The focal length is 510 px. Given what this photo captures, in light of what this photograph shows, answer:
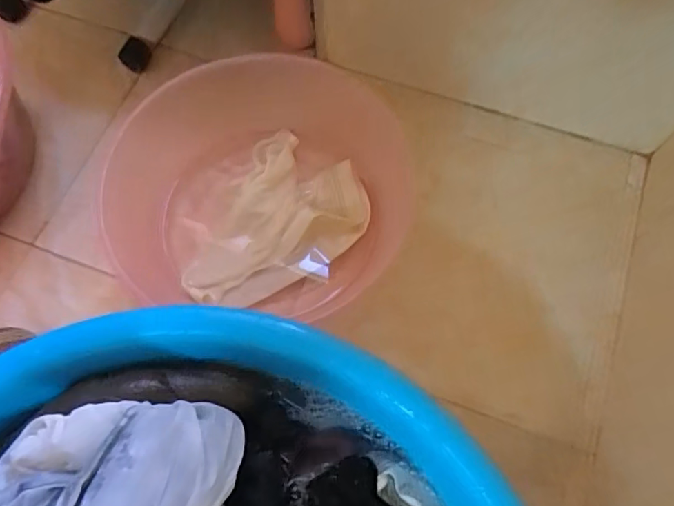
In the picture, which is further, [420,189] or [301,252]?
[420,189]

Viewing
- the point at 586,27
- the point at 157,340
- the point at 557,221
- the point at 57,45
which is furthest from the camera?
the point at 57,45

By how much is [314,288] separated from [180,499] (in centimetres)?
26.9

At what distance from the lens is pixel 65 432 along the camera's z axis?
0.328 metres

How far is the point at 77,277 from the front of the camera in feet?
1.821

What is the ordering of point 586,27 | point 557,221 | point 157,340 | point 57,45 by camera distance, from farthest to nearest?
1. point 57,45
2. point 557,221
3. point 586,27
4. point 157,340

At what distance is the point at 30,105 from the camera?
0.630 meters

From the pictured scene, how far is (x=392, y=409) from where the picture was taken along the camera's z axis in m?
0.379

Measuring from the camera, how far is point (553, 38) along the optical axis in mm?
528

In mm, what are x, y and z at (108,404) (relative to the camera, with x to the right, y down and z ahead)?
(-153, 101, 341)

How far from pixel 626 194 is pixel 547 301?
0.528 ft

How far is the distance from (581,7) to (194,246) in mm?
449

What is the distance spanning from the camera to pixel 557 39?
1.733 ft

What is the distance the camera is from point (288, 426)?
378 mm

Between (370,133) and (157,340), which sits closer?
(157,340)

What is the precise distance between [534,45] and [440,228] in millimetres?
216

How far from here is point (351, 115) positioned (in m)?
0.572

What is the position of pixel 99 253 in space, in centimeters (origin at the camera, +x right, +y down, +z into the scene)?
(-25.9, 0.1, 55.7)

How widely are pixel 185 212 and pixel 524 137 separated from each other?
1.331ft

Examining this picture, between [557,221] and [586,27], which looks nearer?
[586,27]

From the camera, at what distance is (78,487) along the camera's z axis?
0.304 meters

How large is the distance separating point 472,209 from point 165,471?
1.377 feet

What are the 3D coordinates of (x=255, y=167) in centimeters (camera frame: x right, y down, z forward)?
(-8.8, -9.3, 55.4)
